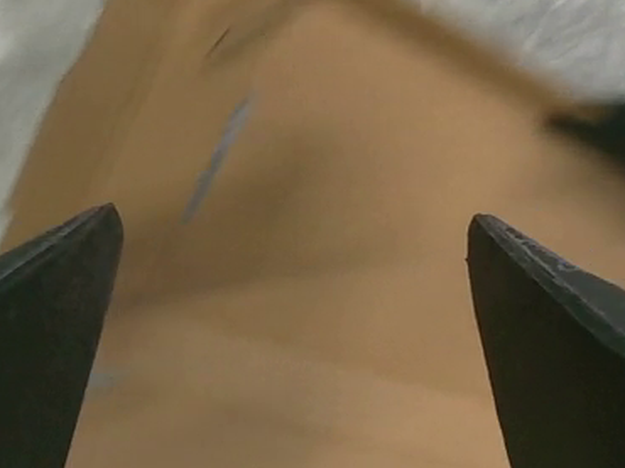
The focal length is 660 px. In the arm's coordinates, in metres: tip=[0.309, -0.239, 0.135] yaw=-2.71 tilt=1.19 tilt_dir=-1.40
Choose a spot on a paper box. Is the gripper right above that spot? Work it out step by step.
Paper box: at (298, 147)
Going straight down, the gripper lands at: (148, 251)
Offset right in the image ≈ 0.040 m
Offset up in the image ≈ 0.037 m
Image right, in the arm's axes = (cos(yaw), sin(yaw)) = (cos(-2.71), sin(-2.71)) = (-0.908, -0.418)
Image up, in the arm's axes = (-sin(yaw), cos(yaw)) = (0.418, -0.908)
Move = offset right · image right + offset up · image up = 0.040 · (-0.908, -0.418) + 0.037 · (0.418, -0.908) = (-0.021, -0.050) m
New position = tip + move = (0.309, -0.239) + (-0.021, -0.050) = (0.288, -0.289) m
Length of the move = √((-0.021)² + (-0.050)²) = 0.054 m
Lined up (within 0.02 m)? 0.054 ≥ 0.02, so no
